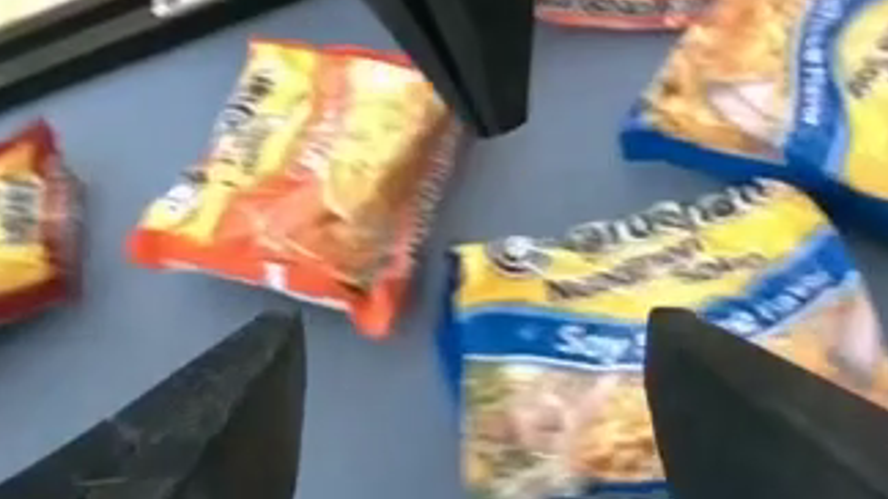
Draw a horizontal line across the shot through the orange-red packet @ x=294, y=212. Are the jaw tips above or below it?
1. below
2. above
1
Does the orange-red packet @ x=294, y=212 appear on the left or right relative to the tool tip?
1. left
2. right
1
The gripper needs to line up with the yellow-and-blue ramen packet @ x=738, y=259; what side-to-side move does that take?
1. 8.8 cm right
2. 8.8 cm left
1
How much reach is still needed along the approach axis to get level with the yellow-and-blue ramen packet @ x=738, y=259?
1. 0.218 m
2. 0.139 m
2
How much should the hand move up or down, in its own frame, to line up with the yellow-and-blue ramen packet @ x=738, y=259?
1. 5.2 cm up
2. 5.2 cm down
2
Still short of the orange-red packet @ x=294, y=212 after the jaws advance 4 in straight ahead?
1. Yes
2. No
1
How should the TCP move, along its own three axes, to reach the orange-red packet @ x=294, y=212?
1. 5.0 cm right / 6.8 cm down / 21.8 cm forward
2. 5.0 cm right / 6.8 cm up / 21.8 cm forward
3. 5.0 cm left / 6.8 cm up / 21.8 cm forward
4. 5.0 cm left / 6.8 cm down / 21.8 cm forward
4
